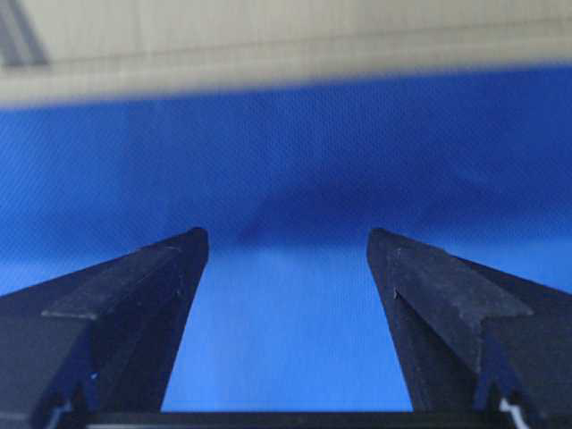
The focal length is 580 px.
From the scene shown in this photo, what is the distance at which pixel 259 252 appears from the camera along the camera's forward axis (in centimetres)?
18.8

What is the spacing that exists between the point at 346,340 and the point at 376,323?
0.012 metres

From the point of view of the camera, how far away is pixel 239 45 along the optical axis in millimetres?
168

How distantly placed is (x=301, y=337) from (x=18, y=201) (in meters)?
0.101

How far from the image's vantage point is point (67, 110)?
0.569 ft

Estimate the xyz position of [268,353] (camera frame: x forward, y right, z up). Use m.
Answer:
(0.198, -0.005, -0.045)

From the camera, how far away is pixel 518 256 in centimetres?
19.0

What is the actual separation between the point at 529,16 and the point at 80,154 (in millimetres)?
139

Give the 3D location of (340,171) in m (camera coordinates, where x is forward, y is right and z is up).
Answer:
(0.183, 0.018, 0.016)

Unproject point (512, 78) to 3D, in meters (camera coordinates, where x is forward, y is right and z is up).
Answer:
(0.174, 0.069, 0.043)

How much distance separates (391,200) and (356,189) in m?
0.012

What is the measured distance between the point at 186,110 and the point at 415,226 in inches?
3.17

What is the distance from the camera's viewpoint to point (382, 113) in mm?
177

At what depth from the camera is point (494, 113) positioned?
0.581 feet

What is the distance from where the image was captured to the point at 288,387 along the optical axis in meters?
0.202

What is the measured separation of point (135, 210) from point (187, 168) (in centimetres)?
2.2

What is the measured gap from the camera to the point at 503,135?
179 millimetres

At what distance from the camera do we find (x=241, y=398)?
0.665 ft
